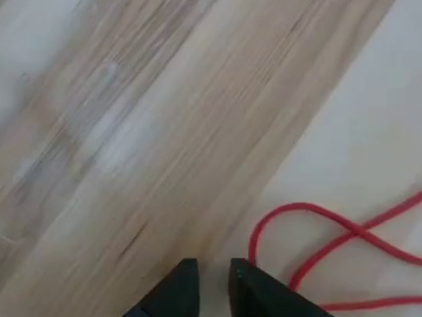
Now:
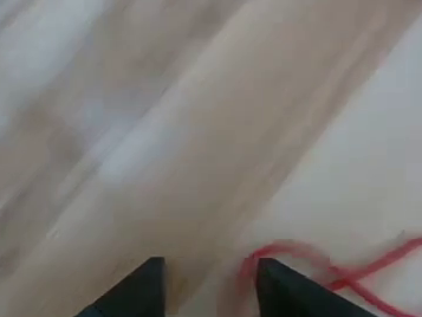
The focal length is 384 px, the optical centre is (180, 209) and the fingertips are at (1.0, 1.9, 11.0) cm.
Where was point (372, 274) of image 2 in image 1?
[387, 223]
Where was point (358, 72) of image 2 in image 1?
[363, 30]
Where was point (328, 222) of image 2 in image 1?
[340, 178]
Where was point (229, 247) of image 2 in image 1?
[243, 214]
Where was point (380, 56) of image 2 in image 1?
[380, 14]
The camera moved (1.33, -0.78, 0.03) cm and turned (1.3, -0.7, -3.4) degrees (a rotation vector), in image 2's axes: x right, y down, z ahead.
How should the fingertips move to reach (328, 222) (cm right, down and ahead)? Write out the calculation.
Same point in image 1: (340, 178)
Lens distortion: small
With the camera's turn undone = (340, 178) rotated by (-1.3, 0.7, 3.4) degrees = (347, 196)
Shift in y = 196 - 222 = -26 px
Pixels from centre = 196 - 209 = -13 px
Depth = (focal length * move down - pixels from centre * move ahead) / shift = (384 * (-0.78) - (-13) * 0.03) / (-26) = (-299.52 - (-0.39)) / (-26) = -299.13 / (-26) = 11.5 cm
Right of the camera = (x - centre x) * depth / focal length = (328 - 180) * 11.5 / 384 = 4.4 cm
Down from the camera = (y - centre y) * depth / focal length = (222 - 209) * 11.5 / 384 = 0.4 cm
From the fingertips = (right, down, depth) - fingertips = (4.4, 0.4, 11.5) - (1.0, 1.9, 11.0) = (3.4, -1.5, 0.5) cm
Between the fingers? maybe
